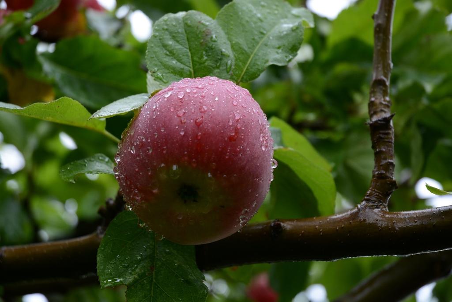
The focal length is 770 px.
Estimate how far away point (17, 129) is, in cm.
68.9
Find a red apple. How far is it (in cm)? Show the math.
Pixel: (196, 161)
Endpoints: (165, 236), (230, 82)
Span in pixels = sqrt((230 - 165)^2 + (236 - 82)^2) = 167 px
Physical span ≈ 7.2 cm
Distance from the camera = focal length * physical span / span in pixels = 770 * 7.2 / 167 = 33.2 cm
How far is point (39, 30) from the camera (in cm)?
58.8
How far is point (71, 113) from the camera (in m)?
0.370
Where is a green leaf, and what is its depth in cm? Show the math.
Pixel: (93, 71)
Endpoints: (38, 57), (145, 82)
Span in pixels = sqrt((145 - 38)^2 + (82 - 57)^2) = 110 px
Physical span ≈ 7.4 cm
Distance from the camera = focal length * physical span / span in pixels = 770 * 7.4 / 110 = 51.8 cm
